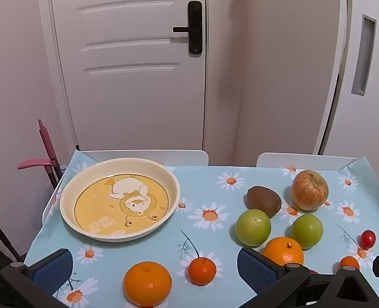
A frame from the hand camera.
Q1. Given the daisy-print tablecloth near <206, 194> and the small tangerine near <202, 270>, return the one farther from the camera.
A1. daisy-print tablecloth

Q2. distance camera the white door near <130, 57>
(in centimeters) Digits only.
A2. 122.0

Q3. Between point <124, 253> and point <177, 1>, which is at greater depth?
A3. point <177, 1>

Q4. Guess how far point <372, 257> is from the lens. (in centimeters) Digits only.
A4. 34.1

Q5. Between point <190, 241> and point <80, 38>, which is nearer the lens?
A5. point <190, 241>

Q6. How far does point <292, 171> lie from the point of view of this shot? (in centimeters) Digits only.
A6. 53.4

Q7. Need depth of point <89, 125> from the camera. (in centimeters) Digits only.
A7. 140.2

